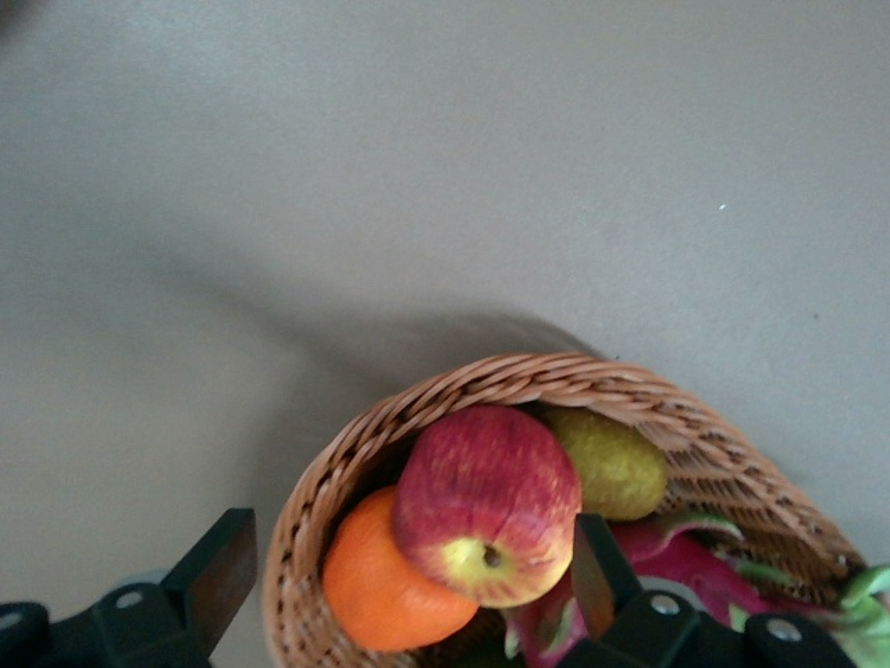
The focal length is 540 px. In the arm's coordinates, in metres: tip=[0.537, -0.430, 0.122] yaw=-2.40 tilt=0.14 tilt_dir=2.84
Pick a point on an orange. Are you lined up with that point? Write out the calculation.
Orange: at (384, 604)
Where the gripper would land: (414, 506)
Error right in the picture ≈ -0.014 m
Error up in the picture ≈ -0.058 m
Picture right, in the arm's axes = (cos(yaw), sin(yaw)) = (cos(-2.40), sin(-2.40)) = (-0.737, -0.675)
Picture up, in the arm's axes = (-sin(yaw), cos(yaw)) = (0.675, -0.737)
Move = error right × picture right + error up × picture up = -0.014 × (-0.737, -0.675) + (-0.058) × (0.675, -0.737) = (-0.029, 0.052) m
New position = tip + move = (0.537, -0.430) + (-0.029, 0.052) = (0.508, -0.378) m
Length of the move = √((-0.029)² + 0.052²) = 0.060 m
Lined up (within 0.02 m)? 0.060 ≥ 0.02, so no
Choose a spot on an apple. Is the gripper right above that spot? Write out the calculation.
Apple: at (487, 507)
Where the gripper would land: (414, 506)
Error right in the picture ≈ 0.024 m
Error up in the picture ≈ 0.002 m
Picture right, in the arm's axes = (cos(yaw), sin(yaw)) = (cos(-2.40), sin(-2.40)) = (-0.737, -0.675)
Picture up, in the arm's axes = (-sin(yaw), cos(yaw)) = (0.675, -0.737)
Move = error right × picture right + error up × picture up = 0.024 × (-0.737, -0.675) + 0.002 × (0.675, -0.737) = (-0.016, -0.018) m
New position = tip + move = (0.537, -0.430) + (-0.016, -0.018) = (0.521, -0.448) m
Length of the move = √((-0.016)² + (-0.018)²) = 0.024 m
Lined up (within 0.02 m)? 0.024 ≥ 0.02, so no
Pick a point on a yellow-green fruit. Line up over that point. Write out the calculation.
Yellow-green fruit: at (622, 469)
Where the gripper would land: (414, 506)
Error right in the picture ≈ 0.088 m
Error up in the picture ≈ -0.009 m (measured parallel to the ground, though from here the point appears above the landing spot)
Picture right, in the arm's axes = (cos(yaw), sin(yaw)) = (cos(-2.40), sin(-2.40)) = (-0.737, -0.675)
Picture up, in the arm's axes = (-sin(yaw), cos(yaw)) = (0.675, -0.737)
Move = error right × picture right + error up × picture up = 0.088 × (-0.737, -0.675) + (-0.009) × (0.675, -0.737) = (-0.071, -0.053) m
New position = tip + move = (0.537, -0.430) + (-0.071, -0.053) = (0.466, -0.483) m
Length of the move = √((-0.071)² + (-0.053)²) = 0.089 m
Lined up already (within 0.02 m)? 0.089 ≥ 0.02, so no
